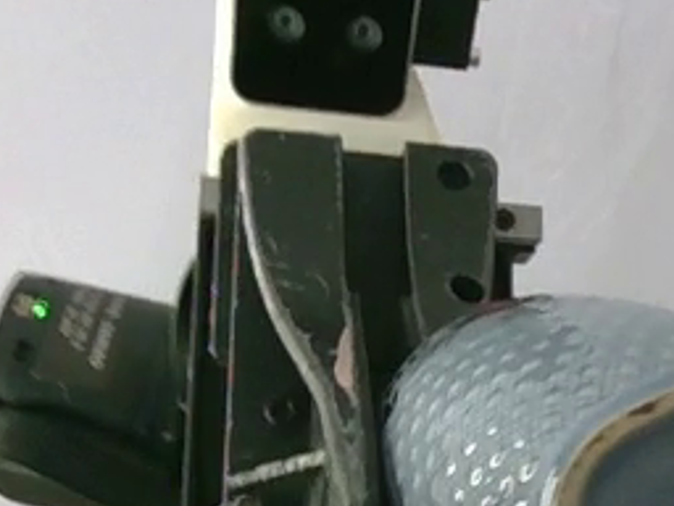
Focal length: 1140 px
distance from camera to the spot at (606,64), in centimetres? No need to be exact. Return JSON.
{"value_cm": 80}
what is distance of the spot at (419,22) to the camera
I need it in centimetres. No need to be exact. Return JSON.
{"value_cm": 29}
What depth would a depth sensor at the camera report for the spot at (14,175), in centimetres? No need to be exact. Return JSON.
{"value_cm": 81}
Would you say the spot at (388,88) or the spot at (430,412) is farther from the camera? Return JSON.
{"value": "spot at (388,88)"}
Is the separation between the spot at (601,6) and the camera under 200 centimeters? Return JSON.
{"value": true}
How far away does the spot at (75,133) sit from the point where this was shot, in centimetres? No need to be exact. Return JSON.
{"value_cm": 80}
